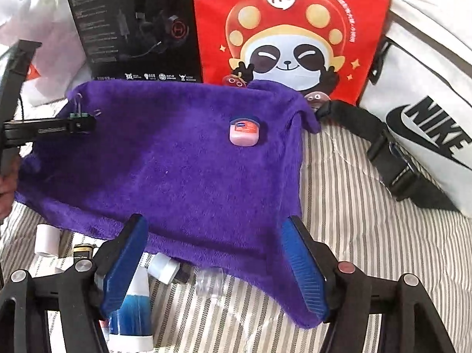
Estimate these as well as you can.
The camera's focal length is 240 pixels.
Hit the blue-and-white tube from its left side, as seen in the image: would it move toward the picture's middle?
=> yes
After flipping this image so left swaps with right, is the blue-and-white tube on the left or right?
=> right
